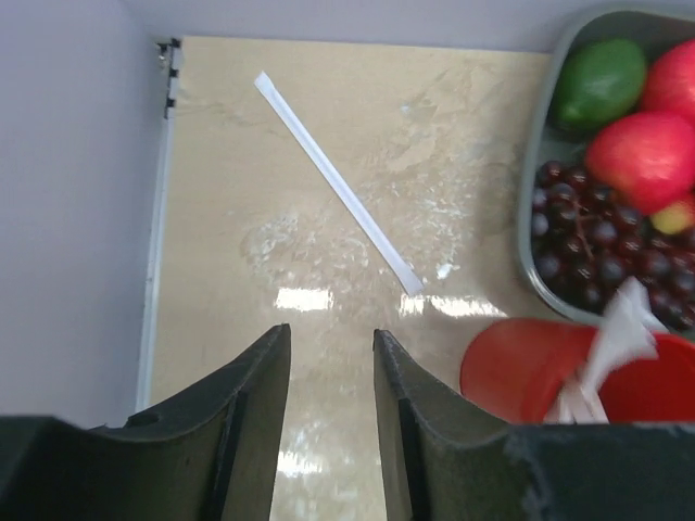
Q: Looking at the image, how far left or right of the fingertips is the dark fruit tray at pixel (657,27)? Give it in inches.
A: 9.7 right
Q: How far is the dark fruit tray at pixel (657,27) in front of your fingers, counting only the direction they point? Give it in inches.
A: 10.8
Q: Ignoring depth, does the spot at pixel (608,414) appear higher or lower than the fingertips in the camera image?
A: lower
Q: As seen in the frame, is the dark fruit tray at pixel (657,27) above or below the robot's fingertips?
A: above
